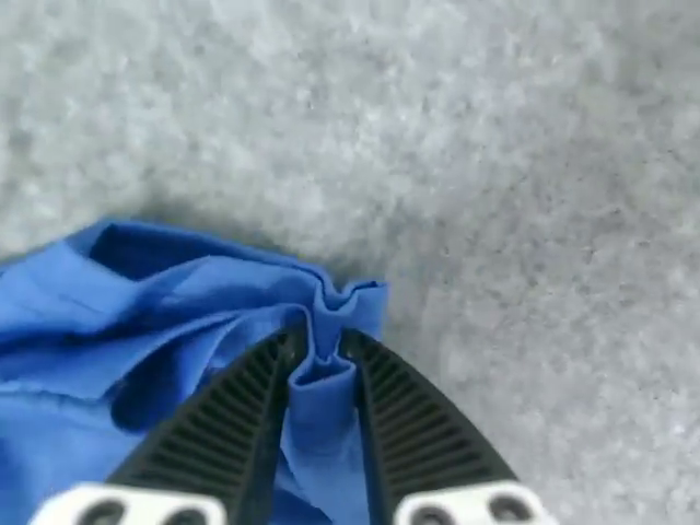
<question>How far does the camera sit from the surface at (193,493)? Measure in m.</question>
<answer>Its depth is about 0.080 meters.</answer>
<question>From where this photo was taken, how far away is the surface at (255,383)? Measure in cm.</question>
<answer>I'd say 10.7 centimeters.</answer>
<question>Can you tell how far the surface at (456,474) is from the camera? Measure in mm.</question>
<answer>The surface at (456,474) sits about 86 millimeters away.</answer>
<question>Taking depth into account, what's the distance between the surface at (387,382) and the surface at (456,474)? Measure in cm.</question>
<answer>Somewhere around 2.7 centimeters.</answer>
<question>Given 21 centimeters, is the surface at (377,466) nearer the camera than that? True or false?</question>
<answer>True.</answer>
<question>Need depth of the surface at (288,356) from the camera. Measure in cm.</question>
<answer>Approximately 12.1 centimeters.</answer>
